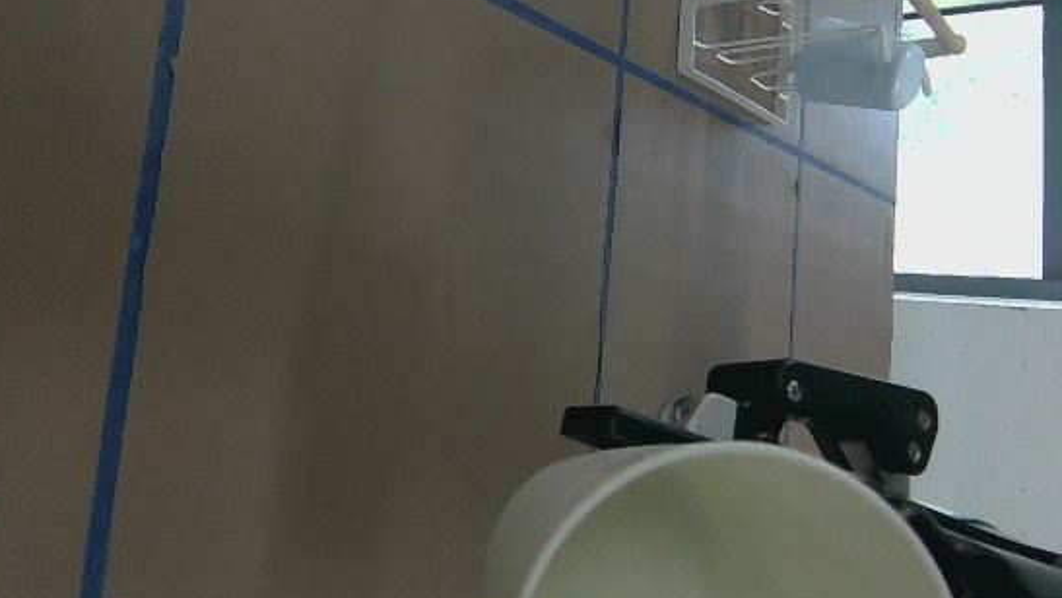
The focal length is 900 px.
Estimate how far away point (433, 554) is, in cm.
53.6
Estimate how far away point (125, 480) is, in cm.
38.5
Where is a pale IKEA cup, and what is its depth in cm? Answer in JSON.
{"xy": [705, 546], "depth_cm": 24.4}
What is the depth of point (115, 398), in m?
0.382
